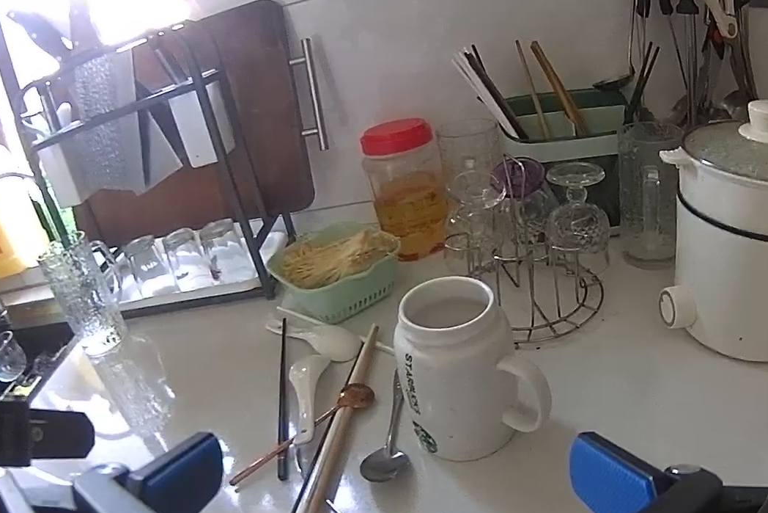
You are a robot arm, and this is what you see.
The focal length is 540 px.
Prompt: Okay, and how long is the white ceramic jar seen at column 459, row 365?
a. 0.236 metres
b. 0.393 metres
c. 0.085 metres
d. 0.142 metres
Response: d.

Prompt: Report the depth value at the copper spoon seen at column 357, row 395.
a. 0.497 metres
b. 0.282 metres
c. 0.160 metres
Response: a.

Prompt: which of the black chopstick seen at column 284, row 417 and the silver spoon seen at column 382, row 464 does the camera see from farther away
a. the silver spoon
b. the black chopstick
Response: b.

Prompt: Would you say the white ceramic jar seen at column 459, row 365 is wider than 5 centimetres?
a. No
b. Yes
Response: b.

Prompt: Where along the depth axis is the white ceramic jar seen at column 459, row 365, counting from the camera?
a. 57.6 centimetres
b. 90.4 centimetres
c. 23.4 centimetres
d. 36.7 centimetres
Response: d.

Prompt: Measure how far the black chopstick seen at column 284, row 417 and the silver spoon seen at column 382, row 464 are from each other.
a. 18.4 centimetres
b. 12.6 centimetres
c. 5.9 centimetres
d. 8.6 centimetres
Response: b.

